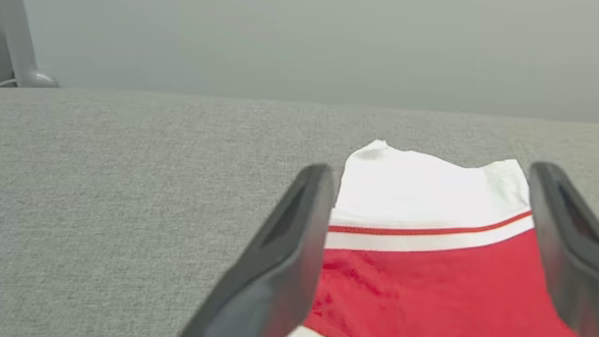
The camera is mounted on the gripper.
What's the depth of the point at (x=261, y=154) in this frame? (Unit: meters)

Looks like 0.370 meters.

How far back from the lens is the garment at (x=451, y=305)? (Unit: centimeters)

That's 25.5 centimeters.

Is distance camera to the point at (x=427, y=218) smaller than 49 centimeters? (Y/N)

Y

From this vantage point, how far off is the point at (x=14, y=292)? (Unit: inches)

The camera is 10.6 inches from the point at (x=14, y=292).

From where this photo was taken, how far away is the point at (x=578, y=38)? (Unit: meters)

Around 0.633 meters.

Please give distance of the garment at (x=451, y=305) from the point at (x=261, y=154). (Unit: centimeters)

About 17.7 centimeters apart.

